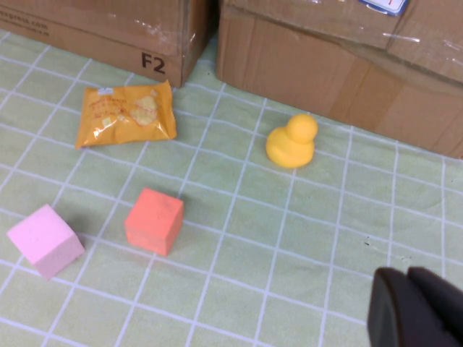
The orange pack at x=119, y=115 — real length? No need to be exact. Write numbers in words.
Three inches
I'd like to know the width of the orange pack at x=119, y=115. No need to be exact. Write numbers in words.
Two inches
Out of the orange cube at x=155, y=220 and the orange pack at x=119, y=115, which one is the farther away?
The orange pack
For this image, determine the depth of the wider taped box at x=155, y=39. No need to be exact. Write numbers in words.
Seventeen inches
